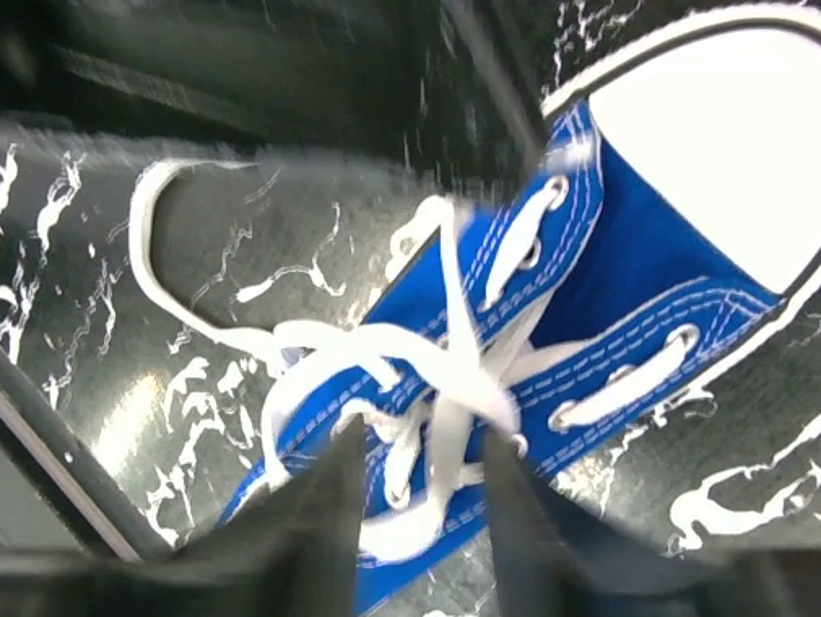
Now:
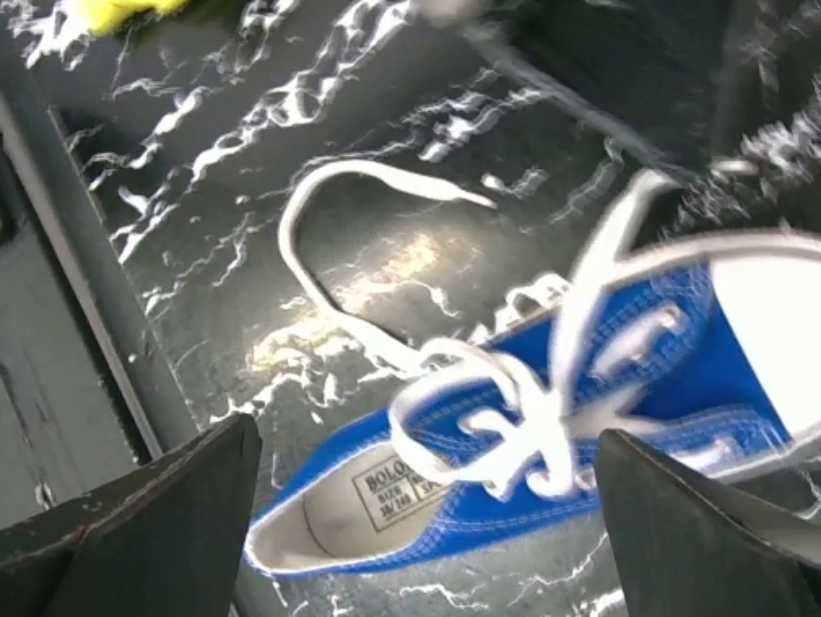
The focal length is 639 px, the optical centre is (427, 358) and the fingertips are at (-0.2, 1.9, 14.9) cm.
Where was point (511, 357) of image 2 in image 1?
[383, 324]
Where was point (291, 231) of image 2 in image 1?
[149, 263]
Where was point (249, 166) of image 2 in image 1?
[87, 209]
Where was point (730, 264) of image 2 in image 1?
[612, 86]
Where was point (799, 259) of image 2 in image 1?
[707, 37]
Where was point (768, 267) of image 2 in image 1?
[664, 65]
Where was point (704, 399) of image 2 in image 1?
[638, 289]
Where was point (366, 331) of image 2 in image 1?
[260, 345]
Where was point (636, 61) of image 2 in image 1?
out of view
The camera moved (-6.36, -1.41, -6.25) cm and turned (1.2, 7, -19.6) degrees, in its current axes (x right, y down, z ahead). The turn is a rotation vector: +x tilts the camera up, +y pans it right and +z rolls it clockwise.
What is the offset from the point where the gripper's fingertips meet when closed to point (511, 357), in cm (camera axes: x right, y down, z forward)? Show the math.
Same point in image 1: (383, 324)
Lens distortion: small
With the camera's turn undone = (383, 324) rotated by (-1.2, -7, 19.6) degrees = (317, 310)
Parallax in x = 317 - 511 = -194 px
Pixels from centre = 317 - 427 = -110 px
Depth = (focal length × move right - pixels from centre × move ahead) / parallax = (639 × (-6.36) - (-110) × (-6.25)) / (-194) = (-4064.04 - 687.5) / (-194) = -4751.54 / (-194) = 24.5 cm
Right of the camera = (x - centre x) × depth / focal length = (511 - 427) × 24.5 / 639 = 3.2 cm
Down from the camera = (y - centre y) × depth / focal length = (357 - 358) × 24.5 / 639 = 0.0 cm
From the fingertips = (right, down, depth) - fingertips = (3.2, 0.0, 24.5) - (-0.2, 1.9, 14.9) = (3.4, -1.9, 9.6) cm
Between the fingers? no
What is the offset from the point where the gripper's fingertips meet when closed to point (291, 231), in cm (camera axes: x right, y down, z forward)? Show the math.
Same point in image 1: (149, 263)
Lens distortion: small
With the camera's turn undone = (149, 263) rotated by (-1.2, -7, 19.6) degrees = (103, 165)
Parallax in x = 103 - 291 = -188 px
Pixels from centre = 103 - 427 = -324 px
Depth = (focal length × move right - pixels from centre × move ahead) / parallax = (639 × (-6.36) - (-324) × (-6.25)) / (-188) = (-4064.04 - 2025) / (-188) = -6089.04 / (-188) = 32.4 cm
Right of the camera = (x - centre x) × depth / focal length = (291 - 427) × 32.4 / 639 = -6.9 cm
Down from the camera = (y - centre y) × depth / focal length = (231 - 358) × 32.4 / 639 = -6.4 cm
From the fingertips = (right, down, depth) - fingertips = (-6.9, -6.4, 32.4) - (-0.2, 1.9, 14.9) = (-6.7, -8.3, 17.5) cm
Between the fingers? no
